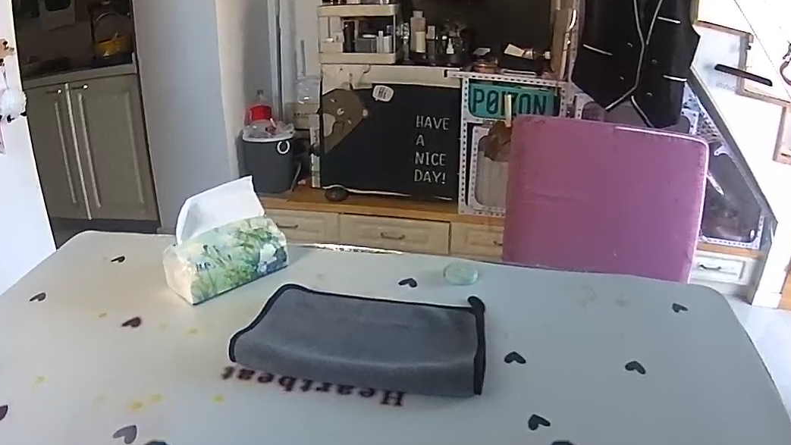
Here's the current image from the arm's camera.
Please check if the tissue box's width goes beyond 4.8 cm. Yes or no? Yes.
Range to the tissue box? Looks like 82.1 cm.
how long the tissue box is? Maybe 19.1 cm.
